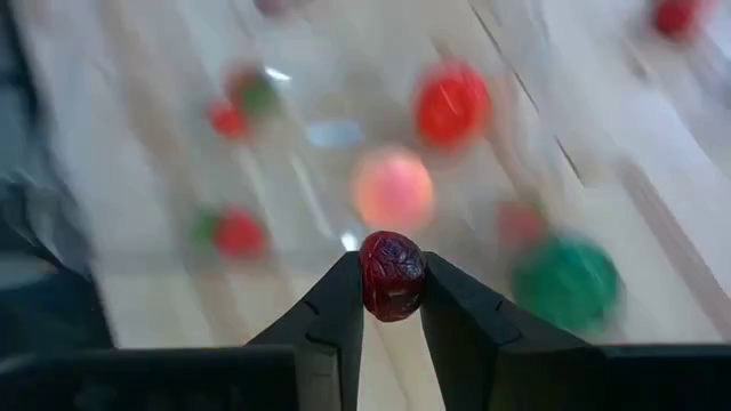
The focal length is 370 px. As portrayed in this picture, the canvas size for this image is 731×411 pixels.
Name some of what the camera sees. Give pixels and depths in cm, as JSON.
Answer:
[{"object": "dark red berry", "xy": [392, 274], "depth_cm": 9.1}]

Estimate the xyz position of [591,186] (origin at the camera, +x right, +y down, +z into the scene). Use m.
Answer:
(0.165, -0.012, 0.268)

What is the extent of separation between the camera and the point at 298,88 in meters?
0.303

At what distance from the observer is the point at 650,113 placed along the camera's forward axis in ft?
0.899

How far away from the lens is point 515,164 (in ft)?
0.905

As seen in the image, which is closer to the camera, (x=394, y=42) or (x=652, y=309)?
(x=652, y=309)

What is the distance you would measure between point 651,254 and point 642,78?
133 mm

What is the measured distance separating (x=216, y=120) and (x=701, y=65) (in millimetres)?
366

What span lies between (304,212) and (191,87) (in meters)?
0.148

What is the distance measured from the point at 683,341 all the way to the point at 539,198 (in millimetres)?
130

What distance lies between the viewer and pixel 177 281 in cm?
28.1

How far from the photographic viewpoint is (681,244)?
10.05 inches

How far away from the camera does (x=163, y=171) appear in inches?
11.78

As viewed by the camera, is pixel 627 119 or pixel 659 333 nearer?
pixel 659 333

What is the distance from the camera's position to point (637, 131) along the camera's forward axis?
0.272 m

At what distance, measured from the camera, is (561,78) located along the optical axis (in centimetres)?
28.5

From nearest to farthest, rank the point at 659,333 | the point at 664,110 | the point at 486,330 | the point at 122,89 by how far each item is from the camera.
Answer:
the point at 486,330 → the point at 659,333 → the point at 664,110 → the point at 122,89

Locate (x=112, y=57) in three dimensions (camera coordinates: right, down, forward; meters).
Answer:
(-0.221, -0.129, 0.324)
